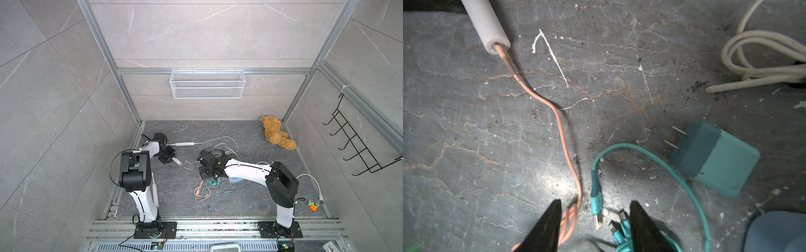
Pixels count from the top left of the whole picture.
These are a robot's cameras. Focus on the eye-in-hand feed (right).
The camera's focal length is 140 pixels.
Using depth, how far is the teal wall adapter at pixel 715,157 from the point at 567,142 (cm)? approx. 13 centimetres
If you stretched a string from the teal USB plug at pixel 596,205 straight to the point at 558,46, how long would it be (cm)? approx. 16 centimetres
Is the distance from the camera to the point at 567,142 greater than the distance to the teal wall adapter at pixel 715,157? yes
